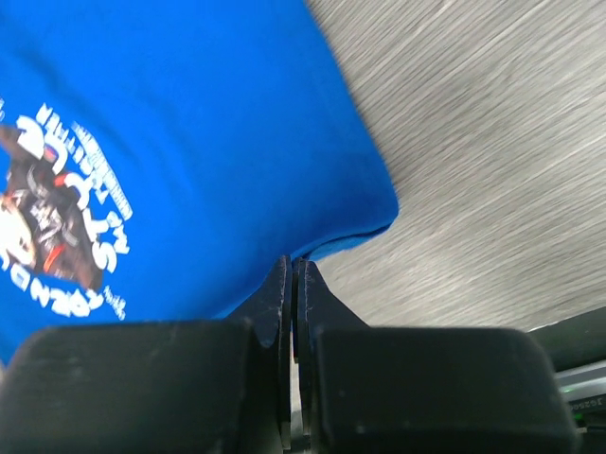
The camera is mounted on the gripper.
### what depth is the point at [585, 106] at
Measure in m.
0.176

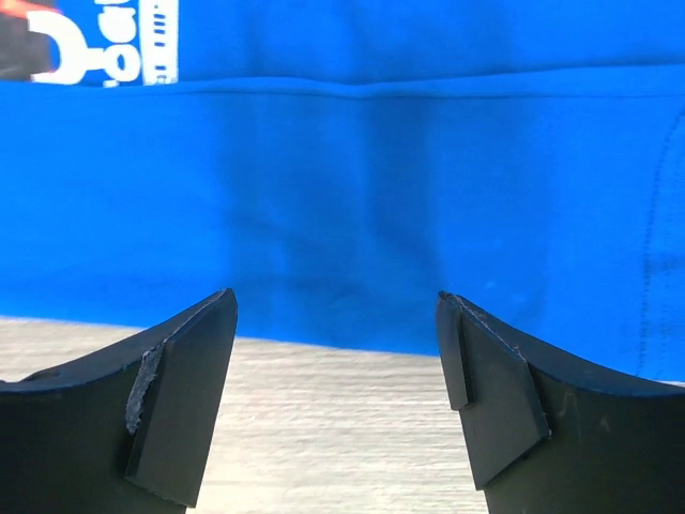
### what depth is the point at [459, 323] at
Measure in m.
0.130

